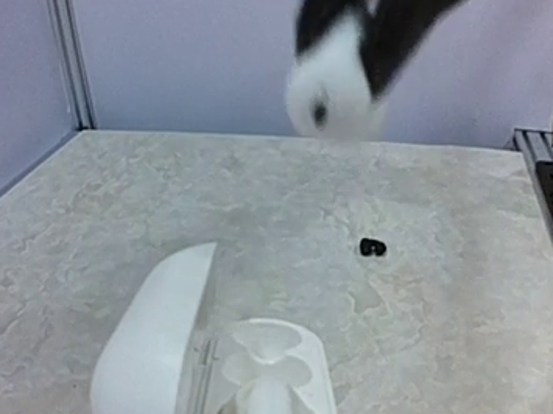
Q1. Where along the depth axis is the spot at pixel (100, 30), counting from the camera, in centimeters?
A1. 83.0cm

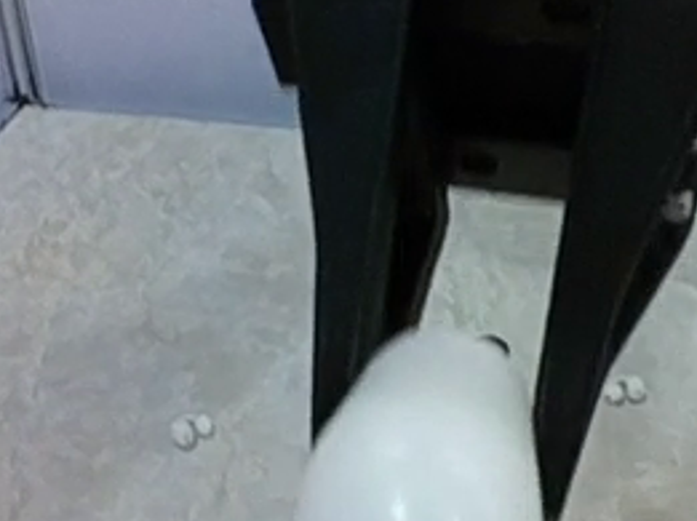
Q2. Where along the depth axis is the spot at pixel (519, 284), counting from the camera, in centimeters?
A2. 67.8cm

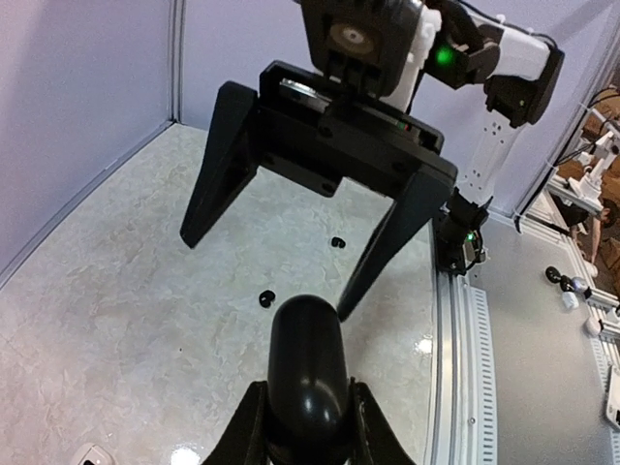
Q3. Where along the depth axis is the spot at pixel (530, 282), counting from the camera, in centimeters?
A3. 64.9cm

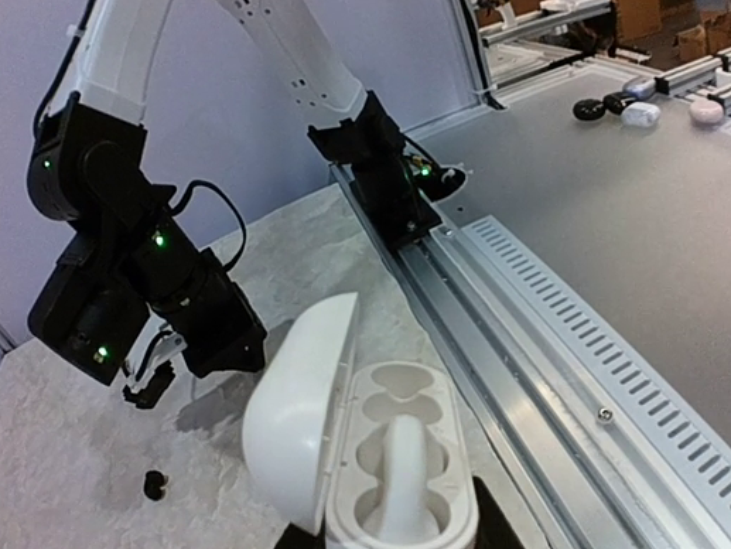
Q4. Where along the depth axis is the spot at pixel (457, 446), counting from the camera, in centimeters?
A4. 8.3cm

